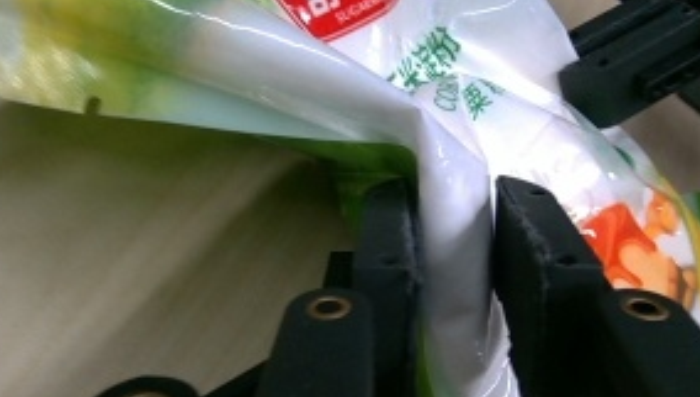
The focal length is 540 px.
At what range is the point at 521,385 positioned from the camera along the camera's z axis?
0.079m

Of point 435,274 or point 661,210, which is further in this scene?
point 661,210

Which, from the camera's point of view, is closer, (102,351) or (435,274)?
(435,274)

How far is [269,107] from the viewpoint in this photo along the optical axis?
0.087 metres

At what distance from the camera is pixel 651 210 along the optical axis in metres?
0.112

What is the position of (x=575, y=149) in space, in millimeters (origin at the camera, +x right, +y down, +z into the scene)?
(49, -11, 111)

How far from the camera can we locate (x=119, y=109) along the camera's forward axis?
0.084m

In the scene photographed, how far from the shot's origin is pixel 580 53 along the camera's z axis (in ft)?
0.485

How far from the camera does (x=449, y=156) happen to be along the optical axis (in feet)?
0.292

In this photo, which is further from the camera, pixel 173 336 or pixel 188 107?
pixel 173 336

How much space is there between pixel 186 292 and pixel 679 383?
10.1cm

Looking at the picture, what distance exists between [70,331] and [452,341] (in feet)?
0.252

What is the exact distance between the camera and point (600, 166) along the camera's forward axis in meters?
0.111

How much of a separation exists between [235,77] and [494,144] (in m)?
0.050

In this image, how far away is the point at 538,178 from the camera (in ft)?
0.341

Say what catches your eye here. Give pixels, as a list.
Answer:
- bag (292,16)

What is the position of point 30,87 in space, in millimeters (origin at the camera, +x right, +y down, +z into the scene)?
(-47, -16, 83)

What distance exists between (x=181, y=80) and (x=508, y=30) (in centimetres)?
8.3
